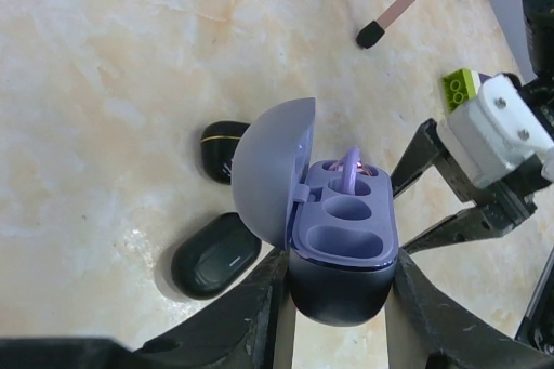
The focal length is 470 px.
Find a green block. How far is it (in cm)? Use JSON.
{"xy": [460, 82], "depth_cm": 56.6}
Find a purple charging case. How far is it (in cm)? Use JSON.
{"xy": [332, 226], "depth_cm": 11.4}
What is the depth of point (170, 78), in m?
0.319
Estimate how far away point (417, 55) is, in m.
0.554
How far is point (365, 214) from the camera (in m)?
0.128
